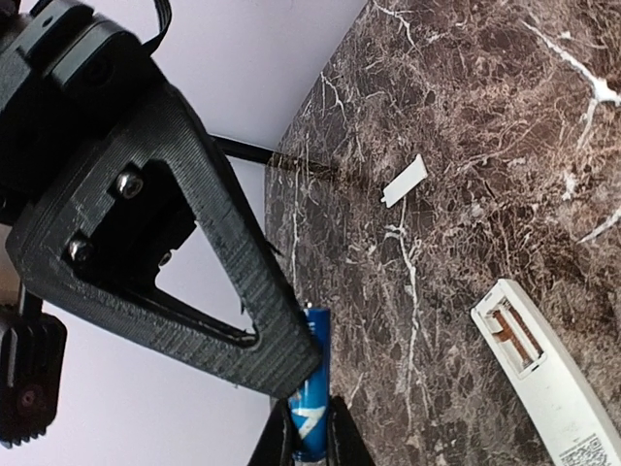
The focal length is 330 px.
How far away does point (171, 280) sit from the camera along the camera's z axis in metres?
0.60

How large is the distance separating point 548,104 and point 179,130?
0.24 m

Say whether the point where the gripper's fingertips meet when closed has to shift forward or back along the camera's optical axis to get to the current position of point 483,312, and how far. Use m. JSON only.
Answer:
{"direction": "forward", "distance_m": 0.099}

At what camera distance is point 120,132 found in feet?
0.22

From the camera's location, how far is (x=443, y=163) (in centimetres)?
27.2

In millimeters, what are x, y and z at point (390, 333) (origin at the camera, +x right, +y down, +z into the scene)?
(84, 94, 299)

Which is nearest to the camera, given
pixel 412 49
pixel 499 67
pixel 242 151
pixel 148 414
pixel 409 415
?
pixel 499 67

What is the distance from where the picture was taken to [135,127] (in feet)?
0.22

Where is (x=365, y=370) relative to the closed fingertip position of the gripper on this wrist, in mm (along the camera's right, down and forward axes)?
(63, 86, 228)

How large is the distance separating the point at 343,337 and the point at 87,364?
1.417ft

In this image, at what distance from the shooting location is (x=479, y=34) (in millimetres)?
238

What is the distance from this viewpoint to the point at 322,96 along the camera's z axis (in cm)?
54.7

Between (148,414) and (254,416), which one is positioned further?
(254,416)

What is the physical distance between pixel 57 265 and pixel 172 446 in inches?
21.09

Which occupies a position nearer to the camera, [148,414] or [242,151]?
[148,414]

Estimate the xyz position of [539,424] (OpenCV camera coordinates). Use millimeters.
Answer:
(133, 107, 132)

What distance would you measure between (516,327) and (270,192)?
59.9 cm

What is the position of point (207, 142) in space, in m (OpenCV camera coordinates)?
(-0.022, -0.021, 0.072)

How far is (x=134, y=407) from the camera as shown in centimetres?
45.4

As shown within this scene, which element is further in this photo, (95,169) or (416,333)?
(416,333)

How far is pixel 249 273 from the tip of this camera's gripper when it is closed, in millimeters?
52

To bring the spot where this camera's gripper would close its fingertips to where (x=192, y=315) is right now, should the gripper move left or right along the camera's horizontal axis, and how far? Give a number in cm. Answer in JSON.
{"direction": "left", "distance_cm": 3.5}

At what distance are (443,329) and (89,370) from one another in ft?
1.76

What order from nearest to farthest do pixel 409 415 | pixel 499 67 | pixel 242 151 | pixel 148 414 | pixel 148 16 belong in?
pixel 499 67 → pixel 409 415 → pixel 148 414 → pixel 148 16 → pixel 242 151

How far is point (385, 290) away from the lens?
319mm

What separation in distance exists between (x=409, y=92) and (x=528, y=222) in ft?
0.67

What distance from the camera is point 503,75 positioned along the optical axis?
0.707 ft
